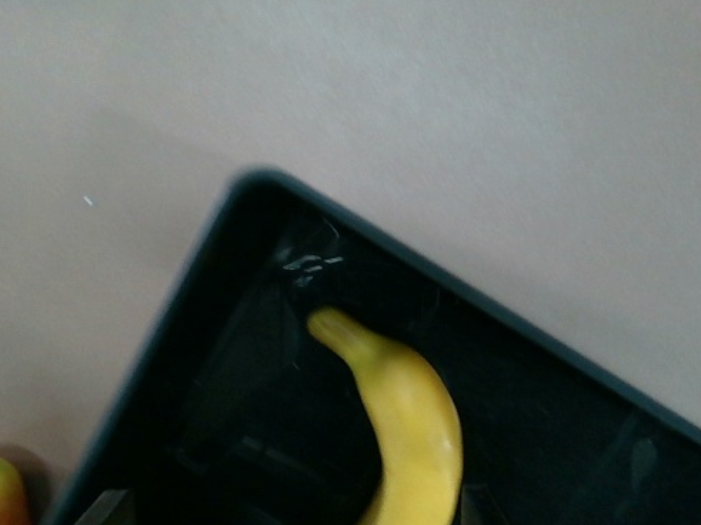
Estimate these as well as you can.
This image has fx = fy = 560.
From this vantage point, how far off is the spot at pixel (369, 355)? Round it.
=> 25 centimetres.
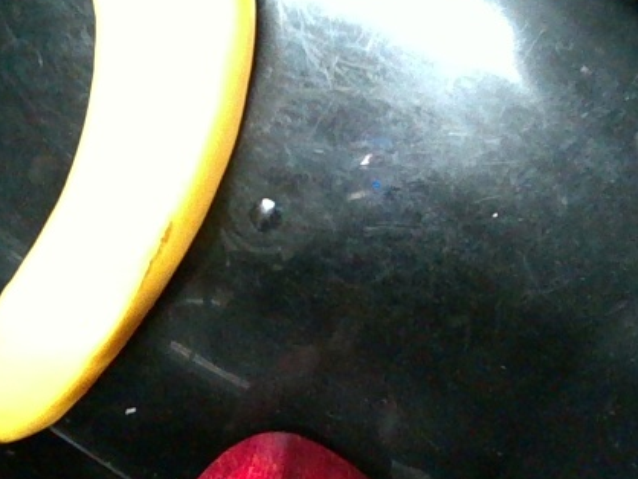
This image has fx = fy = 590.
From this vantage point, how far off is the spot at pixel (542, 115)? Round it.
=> 17 centimetres.
